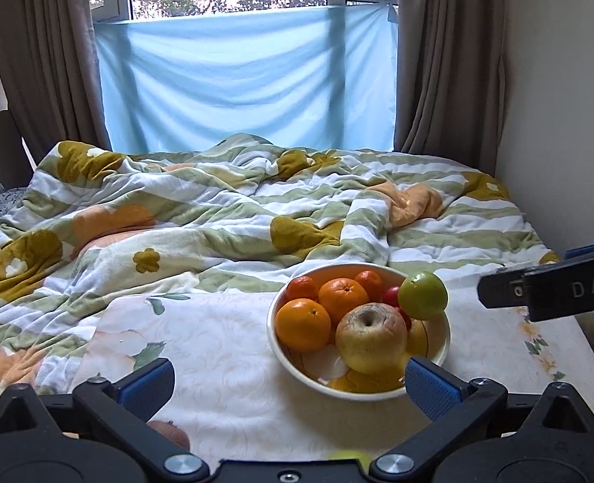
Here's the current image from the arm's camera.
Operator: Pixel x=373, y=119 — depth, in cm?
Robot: It's 152.4 centimeters away.
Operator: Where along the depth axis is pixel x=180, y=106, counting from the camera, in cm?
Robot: Its depth is about 144.6 centimeters.
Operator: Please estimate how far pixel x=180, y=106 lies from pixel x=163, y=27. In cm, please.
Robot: It's about 37.7 centimeters.
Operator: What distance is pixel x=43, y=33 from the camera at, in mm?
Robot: That's 982 millimeters.
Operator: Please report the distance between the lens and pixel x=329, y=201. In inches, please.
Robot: Pixel x=329, y=201 sits about 39.5 inches away.
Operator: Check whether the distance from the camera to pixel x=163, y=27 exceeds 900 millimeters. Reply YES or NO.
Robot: YES
